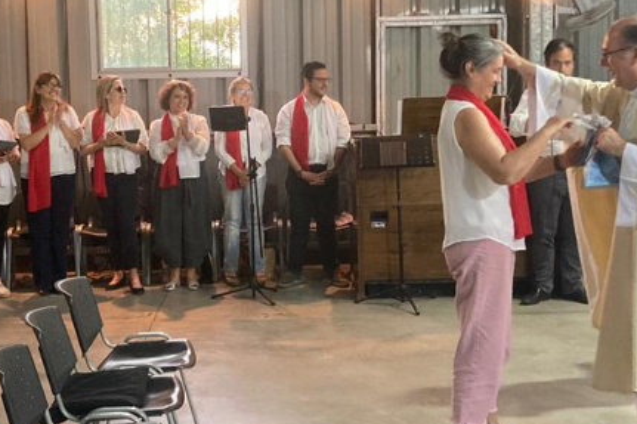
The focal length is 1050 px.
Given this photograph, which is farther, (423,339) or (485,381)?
(423,339)

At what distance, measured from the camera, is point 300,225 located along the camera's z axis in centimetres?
839

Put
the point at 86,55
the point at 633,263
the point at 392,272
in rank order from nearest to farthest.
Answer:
1. the point at 633,263
2. the point at 392,272
3. the point at 86,55

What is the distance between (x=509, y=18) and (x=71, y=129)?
4.00 meters

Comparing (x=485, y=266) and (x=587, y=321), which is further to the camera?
(x=587, y=321)

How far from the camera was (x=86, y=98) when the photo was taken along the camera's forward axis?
922cm

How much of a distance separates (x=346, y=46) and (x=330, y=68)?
24 cm

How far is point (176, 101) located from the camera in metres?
8.00

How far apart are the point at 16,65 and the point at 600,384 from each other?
21.4ft

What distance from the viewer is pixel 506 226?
4114 millimetres

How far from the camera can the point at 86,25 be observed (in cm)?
913

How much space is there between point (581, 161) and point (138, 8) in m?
5.85

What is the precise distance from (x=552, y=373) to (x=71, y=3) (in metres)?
5.51

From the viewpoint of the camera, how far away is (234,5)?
9.24 metres

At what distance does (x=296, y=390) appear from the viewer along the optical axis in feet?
18.0

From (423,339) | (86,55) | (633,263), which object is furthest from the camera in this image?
(86,55)

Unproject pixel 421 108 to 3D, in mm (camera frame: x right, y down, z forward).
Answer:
(731, -736, 7453)

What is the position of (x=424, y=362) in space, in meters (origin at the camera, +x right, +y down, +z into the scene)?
(0.60, 0.84, 5.99)

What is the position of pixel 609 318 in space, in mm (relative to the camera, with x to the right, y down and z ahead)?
(1116, 406, 4122)

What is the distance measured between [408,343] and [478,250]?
95.8 inches

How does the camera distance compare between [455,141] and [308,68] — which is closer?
[455,141]

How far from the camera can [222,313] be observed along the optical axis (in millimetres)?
7343

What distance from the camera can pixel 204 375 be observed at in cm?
575
